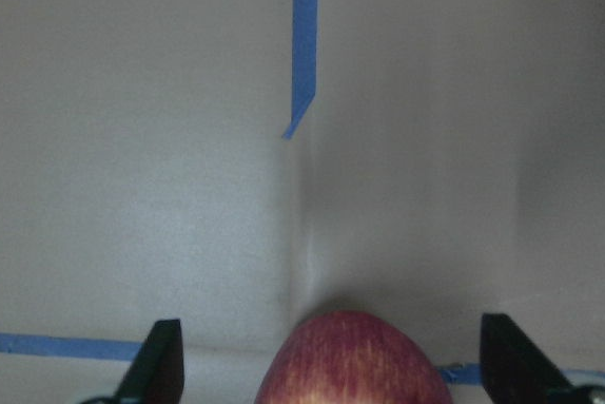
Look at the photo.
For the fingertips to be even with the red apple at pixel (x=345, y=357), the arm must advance 1 cm.
